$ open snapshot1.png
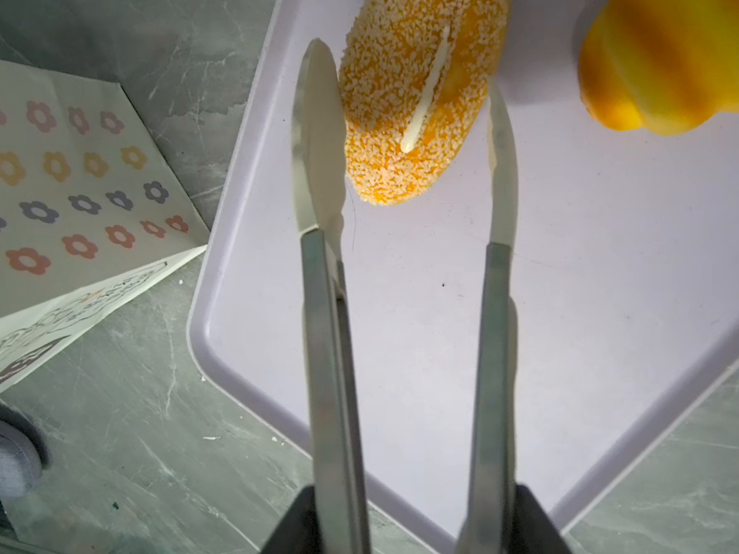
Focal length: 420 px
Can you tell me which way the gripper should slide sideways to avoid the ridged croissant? left
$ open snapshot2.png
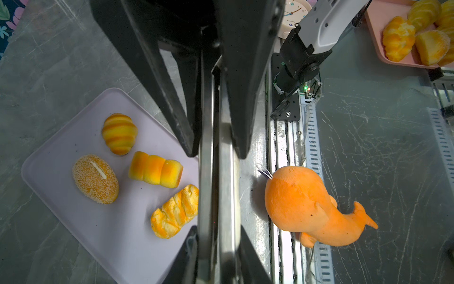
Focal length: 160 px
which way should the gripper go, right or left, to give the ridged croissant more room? right
